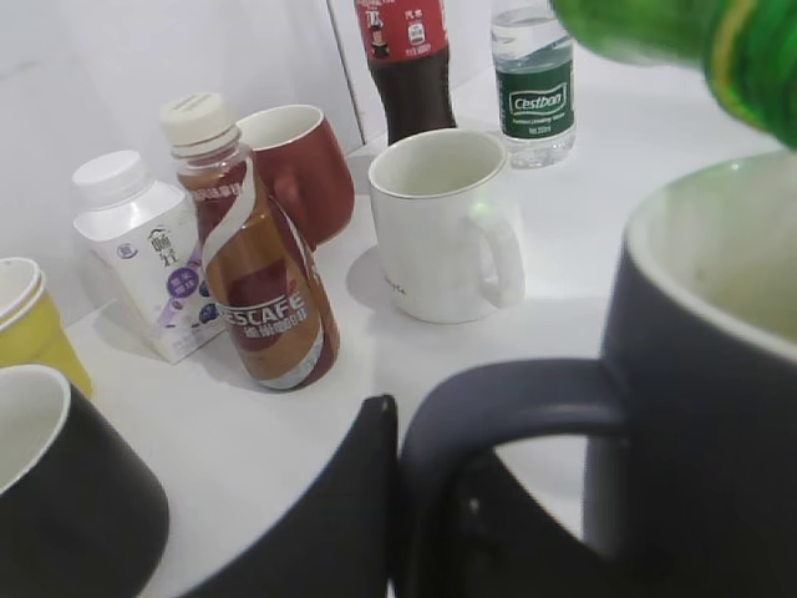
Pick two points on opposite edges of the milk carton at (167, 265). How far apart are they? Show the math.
True size: about 12.7 cm
Edge pixels: (94, 159), (216, 336)
Size in the image = sqrt((216 - 94)^2 + (336 - 159)^2) = 215 px
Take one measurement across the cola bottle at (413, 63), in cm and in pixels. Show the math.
True size: about 5.7 cm
Edge pixels: (370, 73), (449, 55)
Size in the image = sqrt((449 - 370)^2 + (73 - 55)^2) = 81 px
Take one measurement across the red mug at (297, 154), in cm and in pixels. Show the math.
True size: about 10.8 cm
Edge pixels: (273, 109), (339, 233)
Size in the image = sqrt((339 - 273)^2 + (233 - 109)^2) = 140 px
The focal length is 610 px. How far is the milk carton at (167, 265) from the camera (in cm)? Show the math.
Depth = focal length * true size / size in the image = 610 * 12.7 / 215 = 36.0 cm
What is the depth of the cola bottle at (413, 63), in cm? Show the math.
Depth = focal length * true size / size in the image = 610 * 5.7 / 81 = 42.9 cm
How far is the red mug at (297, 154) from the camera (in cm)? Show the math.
Depth = focal length * true size / size in the image = 610 * 10.8 / 140 = 47.1 cm
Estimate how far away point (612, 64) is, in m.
0.63
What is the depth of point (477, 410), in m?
0.08
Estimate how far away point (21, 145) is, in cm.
38.9
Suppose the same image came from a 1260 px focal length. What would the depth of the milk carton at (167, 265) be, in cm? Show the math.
Depth = focal length * true size / size in the image = 1260 * 12.7 / 215 = 74.4 cm
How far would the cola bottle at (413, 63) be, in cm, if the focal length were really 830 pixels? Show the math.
Depth = focal length * true size / size in the image = 830 * 5.7 / 81 = 58.4 cm
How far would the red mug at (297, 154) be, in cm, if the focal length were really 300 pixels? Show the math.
Depth = focal length * true size / size in the image = 300 * 10.8 / 140 = 23.1 cm
